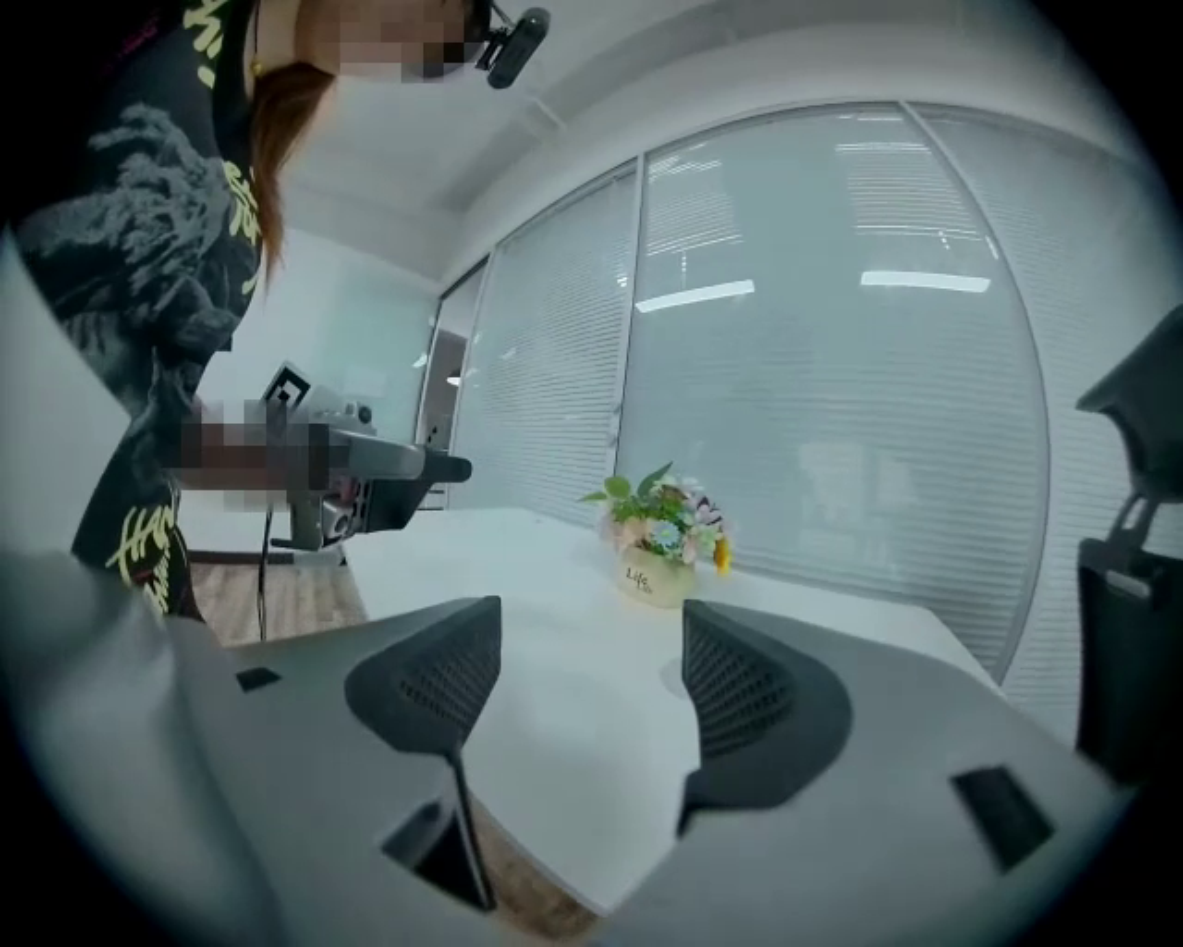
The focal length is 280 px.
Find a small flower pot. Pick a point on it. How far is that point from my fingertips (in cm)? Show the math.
Where the fingertips would meet: pixel (575, 599), depth ≈ 10.7 cm
Small flower pot: pixel (662, 583), depth ≈ 37.0 cm
Forward = object depth - fingertip depth = 37.0 - 10.7 = 26.3 cm
Right of the fingertips ≈ 10.6 cm
Down from the fingertips ≈ 11.0 cm
Straight-line distance = √(forward² + right² + down²) = √(26.3² + 10.6² + 11.0²) = 30.4 cm
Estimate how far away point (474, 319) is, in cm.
150.4
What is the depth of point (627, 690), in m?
0.203
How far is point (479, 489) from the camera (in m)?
1.251
